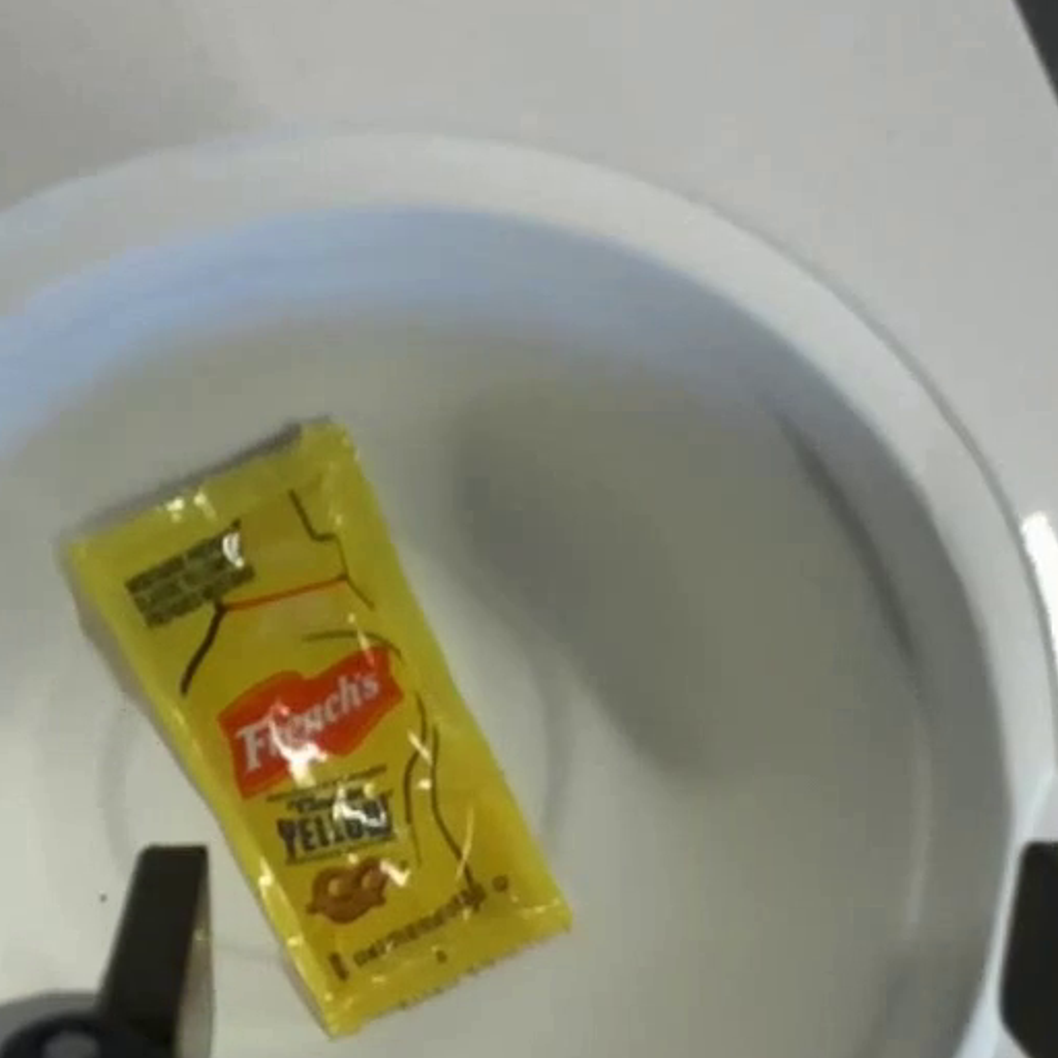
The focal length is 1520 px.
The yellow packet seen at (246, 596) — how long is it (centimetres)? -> I'd guess 7.9 cm.
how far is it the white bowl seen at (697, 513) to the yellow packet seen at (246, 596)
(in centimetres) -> Somewhere around 5.9 cm.
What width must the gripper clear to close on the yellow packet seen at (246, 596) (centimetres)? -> I'd estimate 3.7 cm.
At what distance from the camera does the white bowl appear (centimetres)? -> That's 19.5 cm.
